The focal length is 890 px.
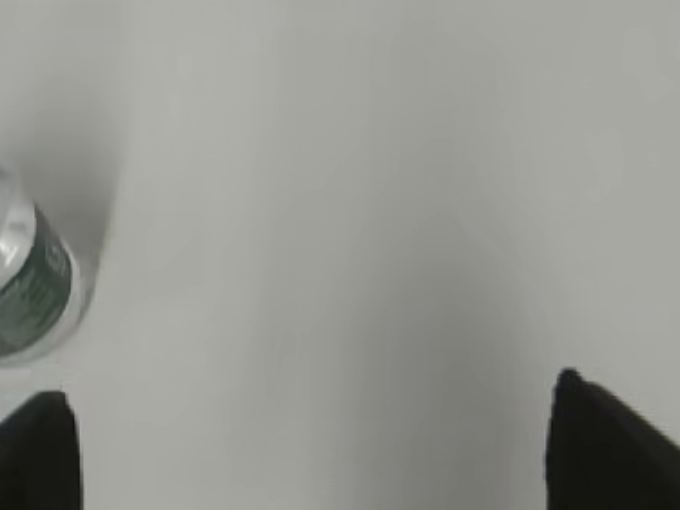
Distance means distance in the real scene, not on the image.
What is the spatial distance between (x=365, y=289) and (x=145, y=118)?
12.9 centimetres

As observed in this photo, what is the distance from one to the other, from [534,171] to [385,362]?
0.376ft

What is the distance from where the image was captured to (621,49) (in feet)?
1.431

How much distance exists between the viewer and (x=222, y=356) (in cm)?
36.9

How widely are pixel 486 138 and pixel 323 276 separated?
10.3 centimetres

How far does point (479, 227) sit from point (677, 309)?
0.091 metres

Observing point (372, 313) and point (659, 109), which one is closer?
point (372, 313)

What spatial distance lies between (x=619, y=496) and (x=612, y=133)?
346 mm

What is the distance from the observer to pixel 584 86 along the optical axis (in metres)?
0.427

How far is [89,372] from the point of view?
36.4 cm

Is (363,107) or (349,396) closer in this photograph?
(349,396)

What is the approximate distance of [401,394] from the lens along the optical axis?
0.367 metres

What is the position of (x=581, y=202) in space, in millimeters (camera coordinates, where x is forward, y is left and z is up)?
(404, -109, 24)

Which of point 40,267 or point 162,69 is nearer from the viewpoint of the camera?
point 40,267

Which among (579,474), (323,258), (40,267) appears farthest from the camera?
(323,258)

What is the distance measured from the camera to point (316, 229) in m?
0.392

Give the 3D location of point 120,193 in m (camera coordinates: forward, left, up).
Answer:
(0.394, 0.098, 0.027)

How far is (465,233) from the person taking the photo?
39.5 cm

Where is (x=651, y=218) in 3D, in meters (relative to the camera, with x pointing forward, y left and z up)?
(0.403, -0.140, 0.016)

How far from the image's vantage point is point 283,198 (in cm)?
39.7

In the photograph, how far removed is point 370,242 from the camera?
0.392m

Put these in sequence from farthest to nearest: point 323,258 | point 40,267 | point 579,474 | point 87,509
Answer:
point 323,258, point 87,509, point 40,267, point 579,474

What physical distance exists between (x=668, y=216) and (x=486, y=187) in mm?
82
